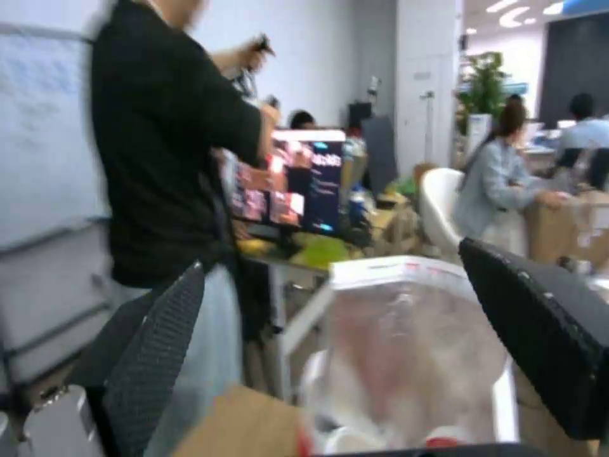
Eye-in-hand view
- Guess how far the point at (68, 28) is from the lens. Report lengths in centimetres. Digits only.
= 194.9
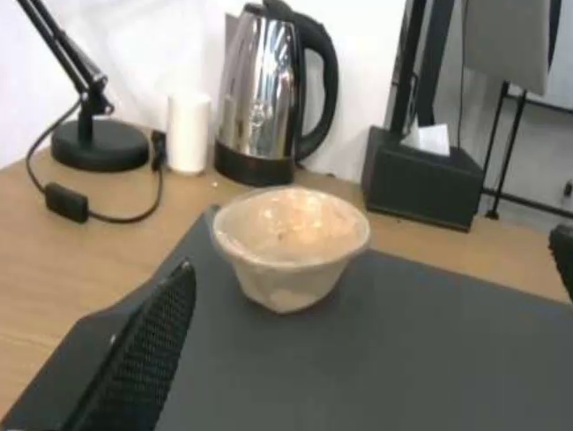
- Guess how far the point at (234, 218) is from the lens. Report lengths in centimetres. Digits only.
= 49.8
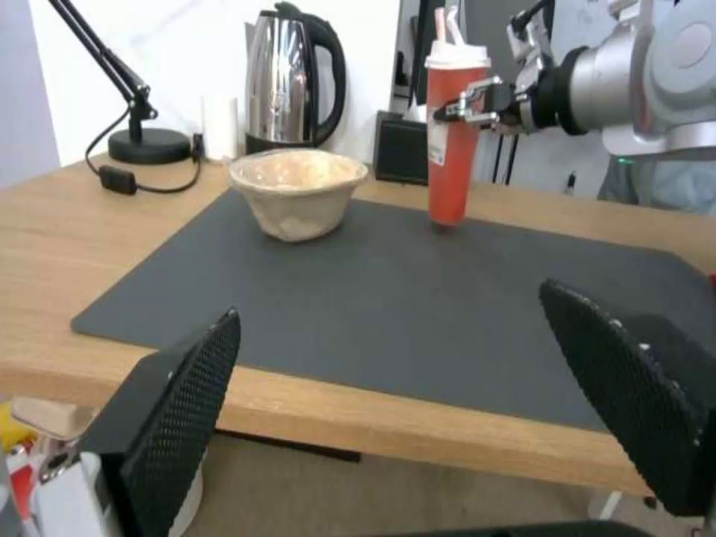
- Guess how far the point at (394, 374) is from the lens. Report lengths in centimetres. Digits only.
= 30.5
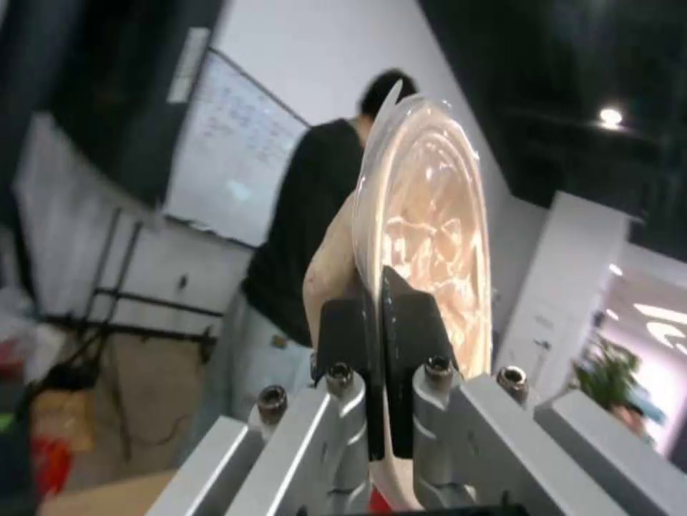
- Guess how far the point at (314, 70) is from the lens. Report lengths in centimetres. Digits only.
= 269.9
